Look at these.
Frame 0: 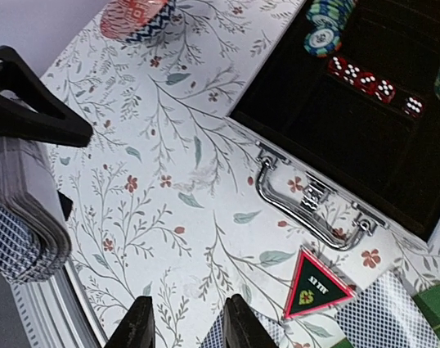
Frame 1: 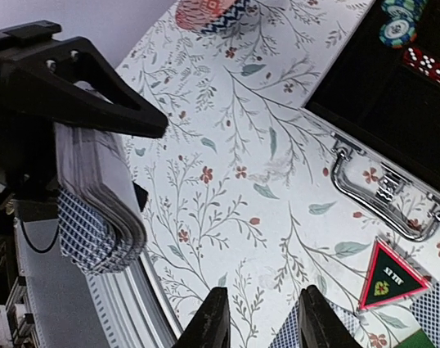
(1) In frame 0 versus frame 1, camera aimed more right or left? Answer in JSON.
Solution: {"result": "right"}
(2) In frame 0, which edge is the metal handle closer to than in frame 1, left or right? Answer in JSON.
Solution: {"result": "left"}
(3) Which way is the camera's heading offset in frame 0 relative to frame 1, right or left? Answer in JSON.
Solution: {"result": "right"}
